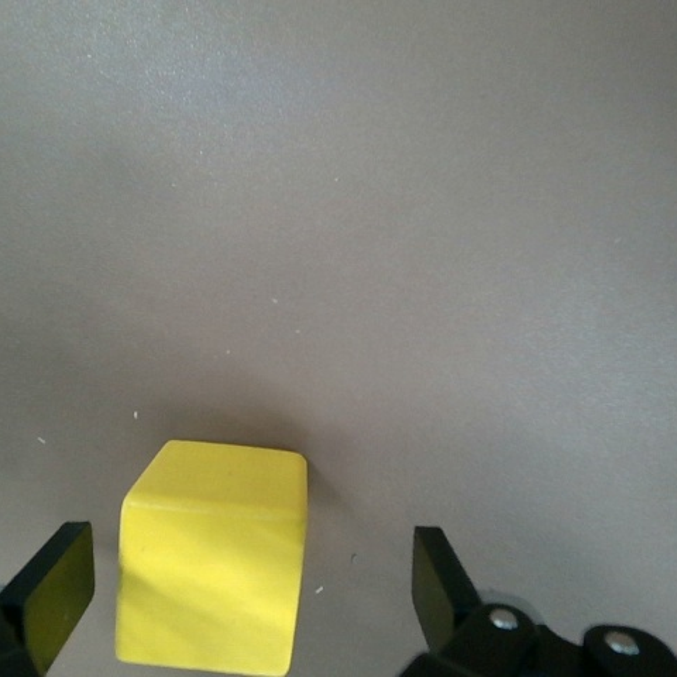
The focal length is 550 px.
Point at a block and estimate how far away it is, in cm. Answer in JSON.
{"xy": [212, 557], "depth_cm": 13.6}
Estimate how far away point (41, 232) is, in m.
0.18
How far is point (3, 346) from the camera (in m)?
0.18
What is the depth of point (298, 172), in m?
0.18
